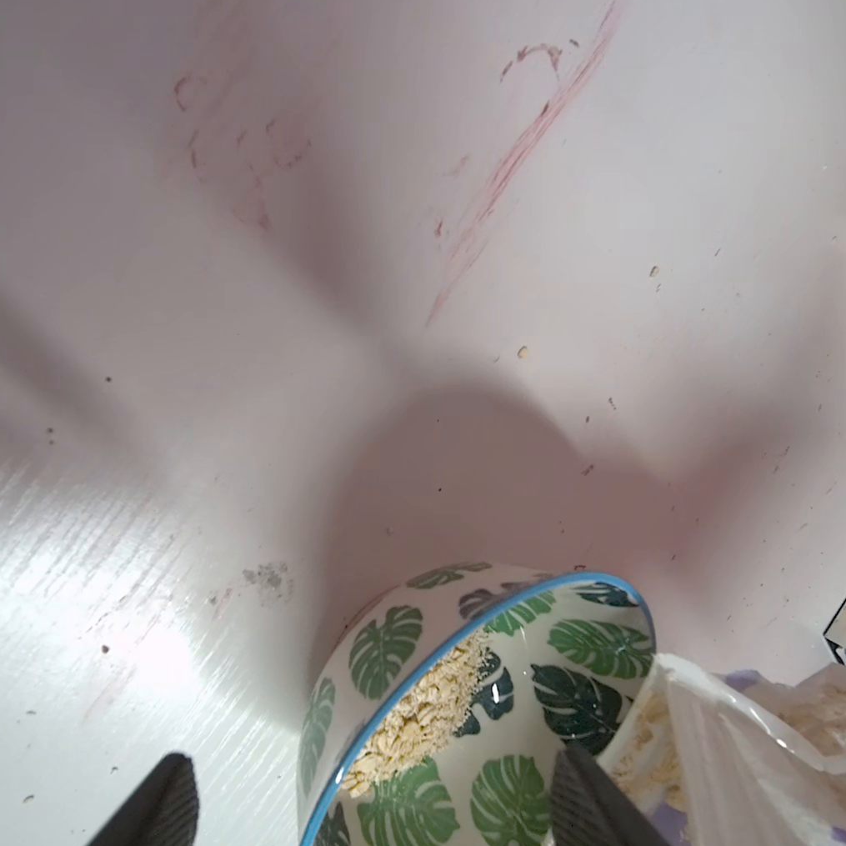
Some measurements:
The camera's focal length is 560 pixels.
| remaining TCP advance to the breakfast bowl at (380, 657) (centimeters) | 3.6 |
